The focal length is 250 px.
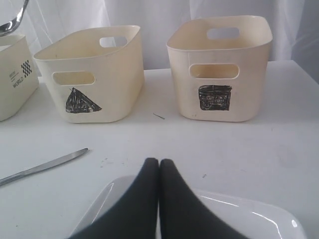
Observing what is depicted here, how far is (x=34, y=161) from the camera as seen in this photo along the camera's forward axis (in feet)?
1.567

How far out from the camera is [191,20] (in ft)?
1.978

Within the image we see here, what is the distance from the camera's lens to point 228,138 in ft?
1.505

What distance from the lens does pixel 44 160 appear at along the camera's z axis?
478 millimetres

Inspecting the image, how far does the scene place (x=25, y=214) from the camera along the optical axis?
37.2cm

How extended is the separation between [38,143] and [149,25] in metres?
0.463

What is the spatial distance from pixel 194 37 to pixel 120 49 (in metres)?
0.235

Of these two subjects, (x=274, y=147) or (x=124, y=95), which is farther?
(x=124, y=95)

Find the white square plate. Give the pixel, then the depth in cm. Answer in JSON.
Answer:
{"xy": [239, 214], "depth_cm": 32.2}

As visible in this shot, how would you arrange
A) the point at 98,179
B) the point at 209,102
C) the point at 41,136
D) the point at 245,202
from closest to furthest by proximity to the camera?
the point at 245,202 < the point at 98,179 < the point at 209,102 < the point at 41,136

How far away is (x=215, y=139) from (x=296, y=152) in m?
0.131

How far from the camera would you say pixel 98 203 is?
37.0 cm

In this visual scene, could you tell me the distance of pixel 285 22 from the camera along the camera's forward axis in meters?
0.711

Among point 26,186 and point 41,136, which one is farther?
point 41,136

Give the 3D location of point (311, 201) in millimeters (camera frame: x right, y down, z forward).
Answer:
(199, 118, 324)

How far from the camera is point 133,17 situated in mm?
751

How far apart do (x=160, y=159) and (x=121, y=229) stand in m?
0.376

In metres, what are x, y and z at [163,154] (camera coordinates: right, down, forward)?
(0.007, 0.078, 0.443)
